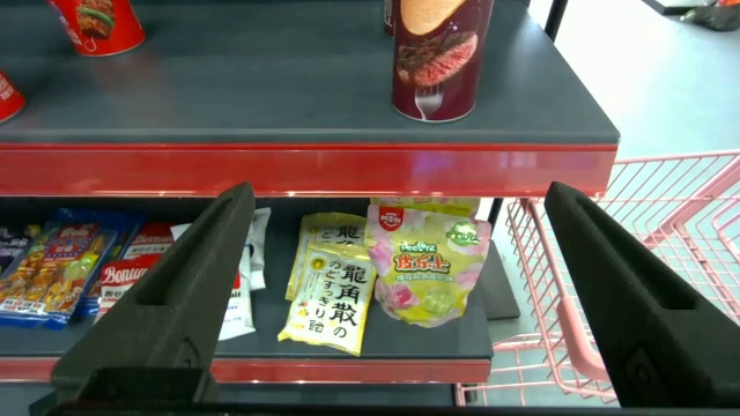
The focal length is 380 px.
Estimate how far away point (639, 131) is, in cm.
196.8
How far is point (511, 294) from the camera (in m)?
1.253
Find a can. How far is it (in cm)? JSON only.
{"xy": [441, 27], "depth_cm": 23.3}
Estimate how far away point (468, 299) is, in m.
0.648
